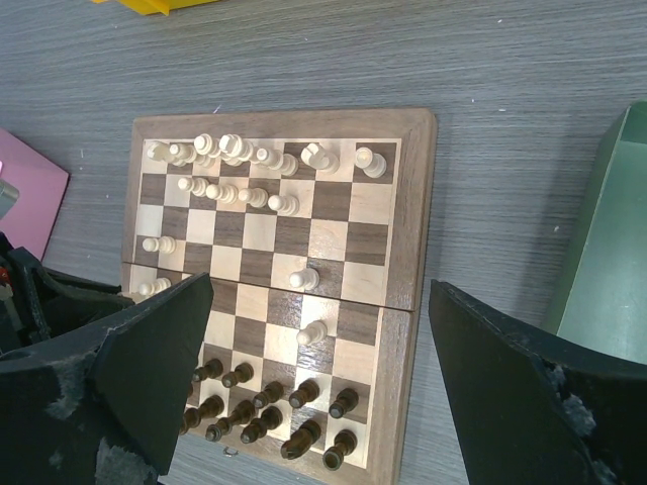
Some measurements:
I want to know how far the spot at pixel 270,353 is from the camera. ~31.9 centimeters
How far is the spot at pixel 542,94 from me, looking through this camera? ~26.8 centimeters
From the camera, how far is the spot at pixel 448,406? ~28.9 centimeters
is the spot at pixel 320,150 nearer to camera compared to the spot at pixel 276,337 Yes
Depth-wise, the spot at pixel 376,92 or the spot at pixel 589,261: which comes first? The spot at pixel 589,261
